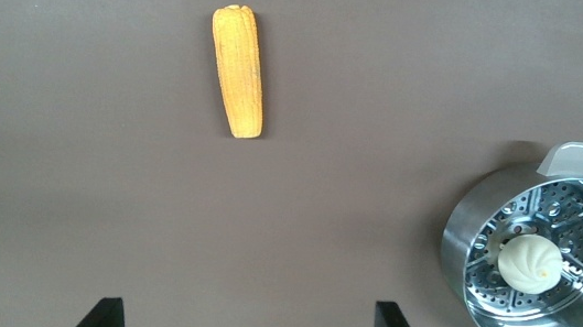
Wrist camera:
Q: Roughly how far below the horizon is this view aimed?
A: 75°
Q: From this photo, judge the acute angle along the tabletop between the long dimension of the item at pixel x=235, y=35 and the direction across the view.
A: 86°
